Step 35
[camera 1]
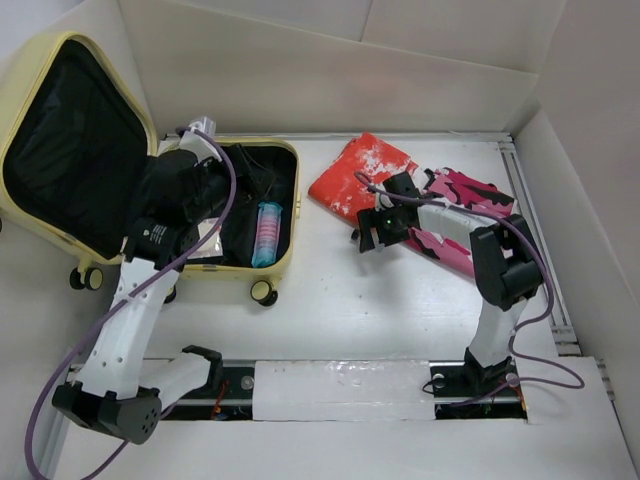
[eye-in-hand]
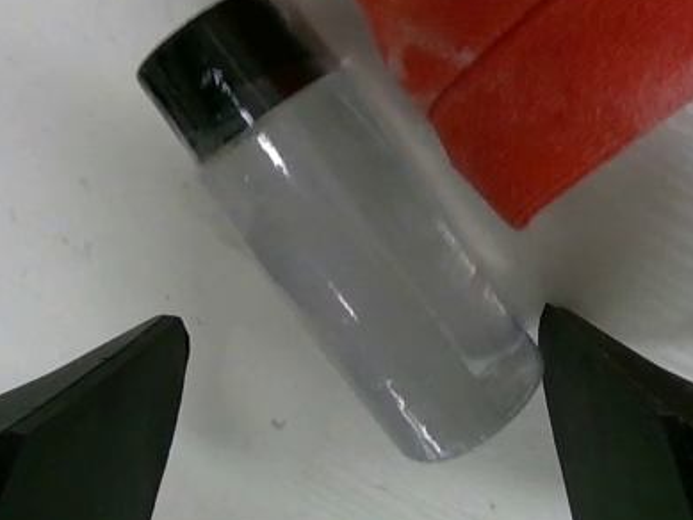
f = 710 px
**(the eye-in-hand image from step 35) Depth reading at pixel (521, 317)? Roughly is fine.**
It's about 6 inches away.

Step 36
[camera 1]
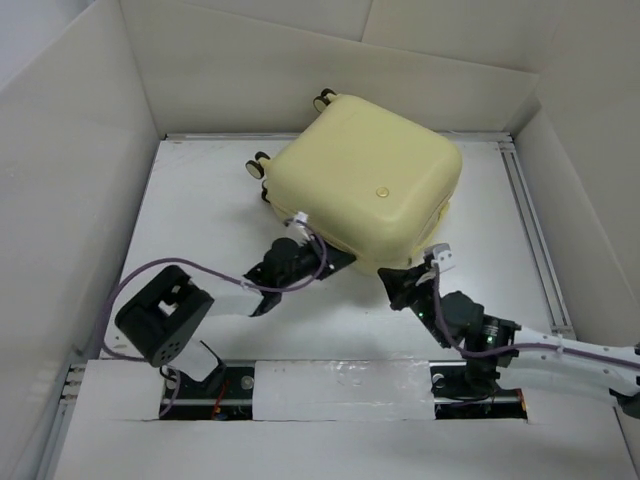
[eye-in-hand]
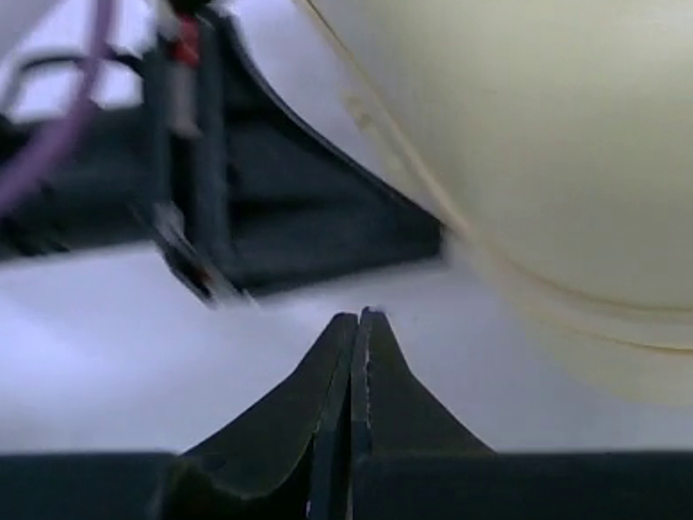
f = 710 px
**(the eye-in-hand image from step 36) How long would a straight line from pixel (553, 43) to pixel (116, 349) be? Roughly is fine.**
Just about 14 inches.

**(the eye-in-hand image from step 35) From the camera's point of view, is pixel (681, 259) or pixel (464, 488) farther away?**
pixel (464, 488)

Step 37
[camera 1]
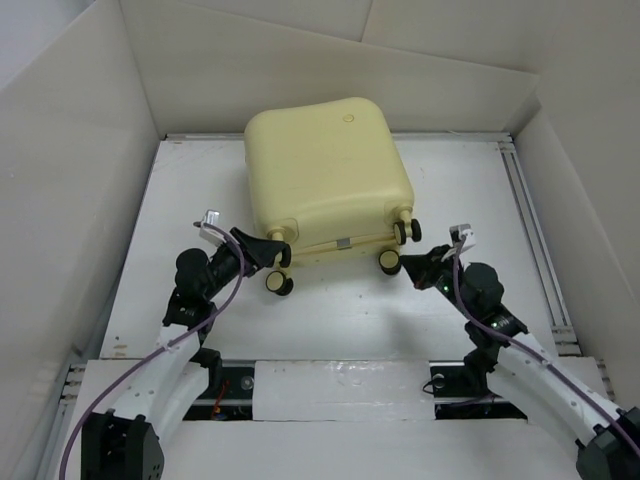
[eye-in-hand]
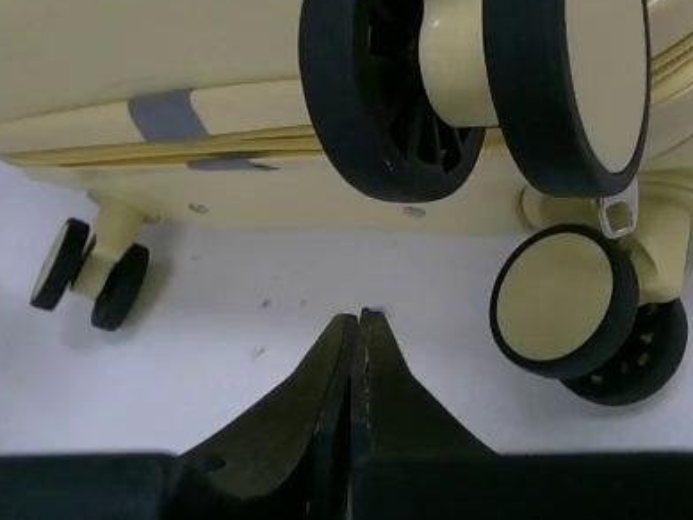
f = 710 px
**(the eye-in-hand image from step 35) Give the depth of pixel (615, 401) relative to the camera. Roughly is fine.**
Estimated at 4 inches.

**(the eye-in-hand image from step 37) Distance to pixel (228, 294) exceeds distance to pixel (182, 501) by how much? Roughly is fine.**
Looks like 14 inches.

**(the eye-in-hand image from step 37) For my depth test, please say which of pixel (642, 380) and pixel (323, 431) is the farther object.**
Pixel (642, 380) is the farther one.

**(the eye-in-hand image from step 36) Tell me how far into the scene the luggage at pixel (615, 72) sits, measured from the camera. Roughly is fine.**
The luggage at pixel (615, 72) sits about 6 inches away.

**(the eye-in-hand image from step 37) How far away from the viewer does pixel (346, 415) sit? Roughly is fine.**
About 4 inches from the camera.

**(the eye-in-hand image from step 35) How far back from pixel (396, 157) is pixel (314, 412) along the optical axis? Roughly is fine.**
About 2 inches.

